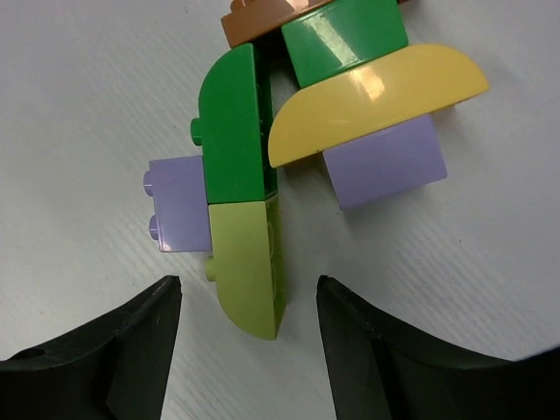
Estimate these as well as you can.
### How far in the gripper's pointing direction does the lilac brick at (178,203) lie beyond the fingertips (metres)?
Approx. 0.007 m.

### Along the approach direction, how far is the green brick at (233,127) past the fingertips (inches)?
Approx. 0.7 in.

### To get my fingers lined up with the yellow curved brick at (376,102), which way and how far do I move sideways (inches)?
Right 1.4 in.

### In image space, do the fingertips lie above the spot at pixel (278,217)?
No.

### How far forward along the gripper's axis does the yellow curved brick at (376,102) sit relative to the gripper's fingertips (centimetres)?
Approx. 1.6 cm.

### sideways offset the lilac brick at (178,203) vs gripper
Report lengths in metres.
Left 0.023 m.

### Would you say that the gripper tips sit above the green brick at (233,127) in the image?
No.

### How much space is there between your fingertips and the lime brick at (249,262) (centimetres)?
Approx. 2.8 cm.

